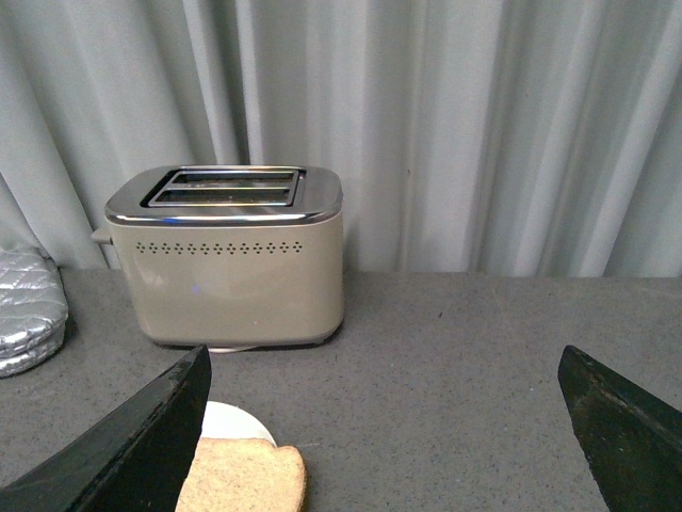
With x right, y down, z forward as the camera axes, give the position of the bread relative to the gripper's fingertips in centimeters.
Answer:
[-9.6, 15.5, 25.0]
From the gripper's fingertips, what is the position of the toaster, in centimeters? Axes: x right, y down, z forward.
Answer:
[-12.1, -3.4, 33.0]
